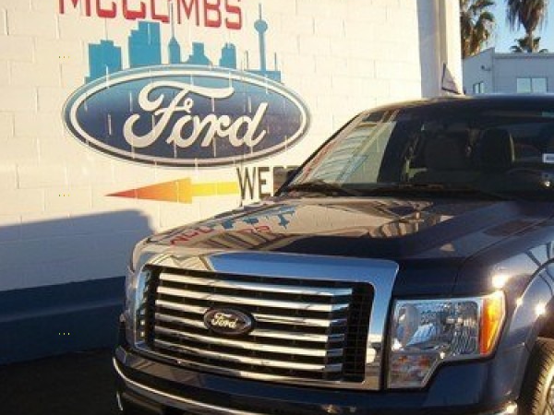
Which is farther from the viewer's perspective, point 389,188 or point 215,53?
point 215,53

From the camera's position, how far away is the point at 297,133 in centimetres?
789

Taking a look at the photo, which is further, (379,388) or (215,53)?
(215,53)

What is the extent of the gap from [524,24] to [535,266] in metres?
52.4

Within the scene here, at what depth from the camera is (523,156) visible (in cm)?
394

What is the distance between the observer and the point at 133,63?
6.89 meters

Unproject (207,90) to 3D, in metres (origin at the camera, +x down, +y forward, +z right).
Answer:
(-1.06, 7.27, -0.63)

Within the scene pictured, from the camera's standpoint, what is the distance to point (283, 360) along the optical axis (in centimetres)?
288

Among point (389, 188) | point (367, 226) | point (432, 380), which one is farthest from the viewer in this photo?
point (389, 188)

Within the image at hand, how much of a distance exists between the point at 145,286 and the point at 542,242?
65.0 inches

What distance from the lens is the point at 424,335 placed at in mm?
2704

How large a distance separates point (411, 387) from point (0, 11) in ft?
16.2

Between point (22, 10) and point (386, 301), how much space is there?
4.78 m

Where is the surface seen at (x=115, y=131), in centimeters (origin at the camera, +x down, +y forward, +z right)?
(-64, 682, -135)

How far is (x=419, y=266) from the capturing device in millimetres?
2765

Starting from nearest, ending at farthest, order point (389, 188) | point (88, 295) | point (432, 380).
point (432, 380) → point (389, 188) → point (88, 295)

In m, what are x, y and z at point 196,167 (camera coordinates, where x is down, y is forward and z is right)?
(-0.36, 7.28, -0.73)

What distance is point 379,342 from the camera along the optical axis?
271 cm

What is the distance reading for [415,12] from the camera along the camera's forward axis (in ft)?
28.7

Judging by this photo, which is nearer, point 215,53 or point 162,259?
point 162,259

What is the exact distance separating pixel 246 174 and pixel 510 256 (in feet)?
16.0

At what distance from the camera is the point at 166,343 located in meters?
3.23

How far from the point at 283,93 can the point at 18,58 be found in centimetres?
249
